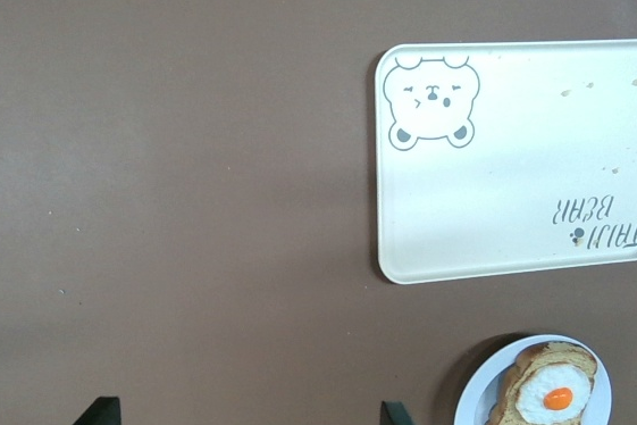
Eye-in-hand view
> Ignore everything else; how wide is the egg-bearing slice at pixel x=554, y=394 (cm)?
9.2 cm
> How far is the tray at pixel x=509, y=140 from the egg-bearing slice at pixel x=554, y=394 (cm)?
31.2 cm
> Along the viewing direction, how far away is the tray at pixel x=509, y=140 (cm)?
51.8 cm
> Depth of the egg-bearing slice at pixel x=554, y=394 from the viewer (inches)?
20.9 in
